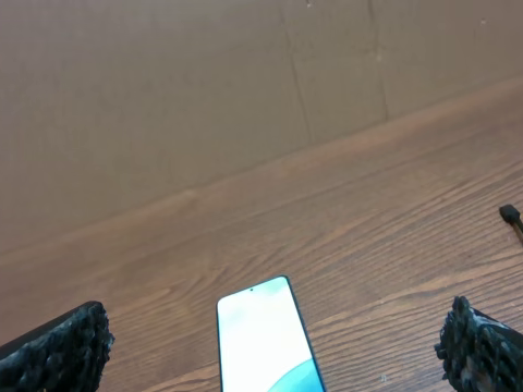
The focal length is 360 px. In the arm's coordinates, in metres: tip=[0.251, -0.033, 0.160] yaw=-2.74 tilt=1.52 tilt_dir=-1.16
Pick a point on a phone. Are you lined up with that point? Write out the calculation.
Phone: pixel (265, 350)
Spot straight below the gripper: below the image
Gap right in the image ≈ -0.056 m
Gap up in the image ≈ 0.121 m
Image right, in the arm's axes = (cos(yaw), sin(yaw)) = (cos(-2.74), sin(-2.74)) = (-0.920, -0.391)
Image up, in the arm's axes = (-sin(yaw), cos(yaw)) = (0.391, -0.920)
Move = gap right × image right + gap up × image up = -0.056 × (-0.920, -0.391) + 0.121 × (0.391, -0.920) = (0.099, -0.089) m
Target = tip + move = (0.251, -0.033) + (0.099, -0.089) = (0.350, -0.122) m
Length of the move = √(0.099² + (-0.089)²) = 0.133 m
Lined up (within 0.02 m)? 0.133 ≥ 0.02, so no
